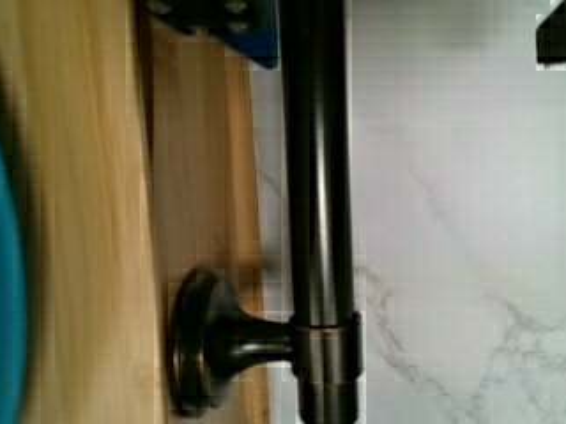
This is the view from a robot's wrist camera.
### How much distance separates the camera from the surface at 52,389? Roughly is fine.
6 inches

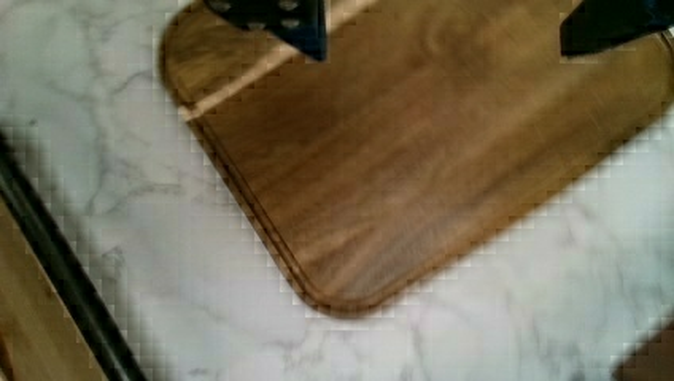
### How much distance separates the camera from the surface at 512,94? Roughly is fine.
17 inches

